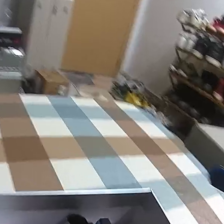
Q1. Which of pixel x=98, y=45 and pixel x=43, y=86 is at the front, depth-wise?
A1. Pixel x=43, y=86.

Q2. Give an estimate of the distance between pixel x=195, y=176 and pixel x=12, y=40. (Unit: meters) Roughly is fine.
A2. Roughly 1.2m.

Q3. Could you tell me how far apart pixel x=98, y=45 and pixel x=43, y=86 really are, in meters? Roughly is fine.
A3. Roughly 1.1m.

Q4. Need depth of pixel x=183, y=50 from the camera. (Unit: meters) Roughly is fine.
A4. Roughly 1.6m.

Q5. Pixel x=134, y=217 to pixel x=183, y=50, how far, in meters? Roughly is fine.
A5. Roughly 1.6m.

